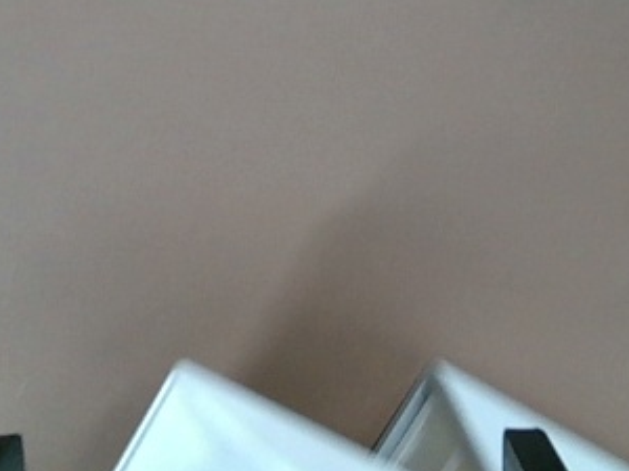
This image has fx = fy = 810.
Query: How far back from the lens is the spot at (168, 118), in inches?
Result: It's about 18.3 inches away.
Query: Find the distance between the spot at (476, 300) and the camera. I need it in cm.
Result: Maybe 50.8 centimeters.
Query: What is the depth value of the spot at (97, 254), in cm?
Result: 48.4 centimeters.
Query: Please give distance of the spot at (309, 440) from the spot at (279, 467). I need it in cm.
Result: approx 2.0 centimeters
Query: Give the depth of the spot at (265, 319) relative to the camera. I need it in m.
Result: Maybe 0.501 meters.
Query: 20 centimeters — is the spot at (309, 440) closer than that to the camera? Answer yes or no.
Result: no
